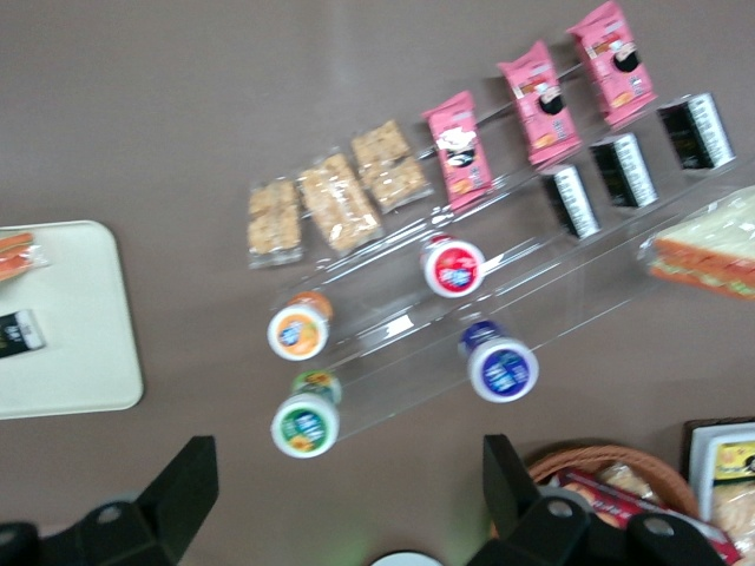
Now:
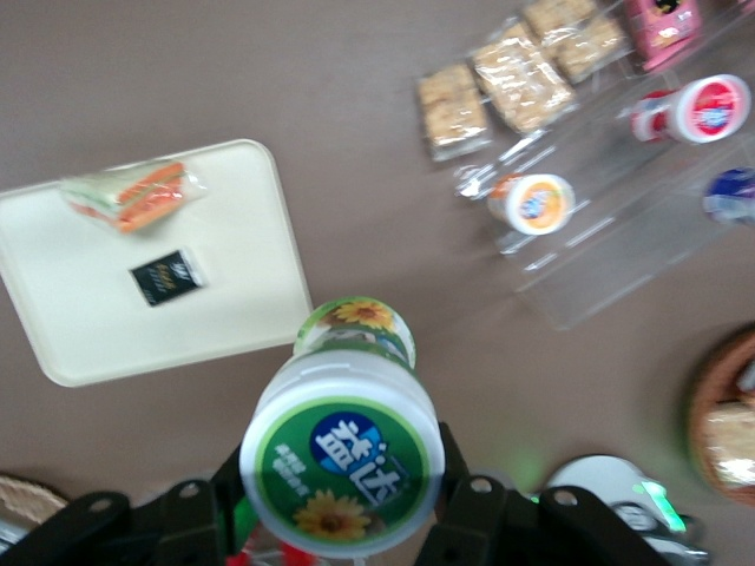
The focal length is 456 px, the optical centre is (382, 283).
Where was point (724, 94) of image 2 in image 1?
[464, 259]
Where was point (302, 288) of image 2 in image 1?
[133, 359]
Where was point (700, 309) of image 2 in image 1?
[511, 425]
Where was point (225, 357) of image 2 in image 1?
[57, 416]
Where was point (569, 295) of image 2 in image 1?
[386, 398]
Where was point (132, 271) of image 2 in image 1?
out of view
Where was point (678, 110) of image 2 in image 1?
[428, 266]
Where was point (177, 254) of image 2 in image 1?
[13, 316]
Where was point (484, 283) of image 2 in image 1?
hidden
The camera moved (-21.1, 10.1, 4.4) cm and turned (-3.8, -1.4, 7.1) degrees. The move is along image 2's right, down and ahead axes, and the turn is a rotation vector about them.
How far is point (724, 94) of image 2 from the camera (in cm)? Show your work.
Match in image 1: (464, 259)
Lens distortion: small
Corrected for the turn = (464, 259) rotated by (3.8, 1.4, -7.1) degrees = (471, 218)
Shift in x = 471 - 724 = -253 px
Pixels from centre = 471 - 382 = 89 px
Depth = (focal length * move right - pixels from centre * move ahead) / shift = (456 * (-21.1) - 89 * 4.4) / (-253) = (-9621.6 - 391.6) / (-253) = -10013.2 / (-253) = 39.6 cm
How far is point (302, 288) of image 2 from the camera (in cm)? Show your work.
Match in image 1: (133, 359)
Lens distortion: small
Corrected for the turn = (133, 359) rotated by (3.8, 1.4, -7.1) degrees = (159, 356)
Shift in x = 159 - 302 = -143 px
Pixels from centre = 159 - 382 = -223 px
Depth = (focal length * move right - pixels from centre * move ahead) / shift = (456 * (-21.1) - (-223) * 4.4) / (-143) = (-9621.6 - (-981.2)) / (-143) = -8640.4 / (-143) = 60.4 cm
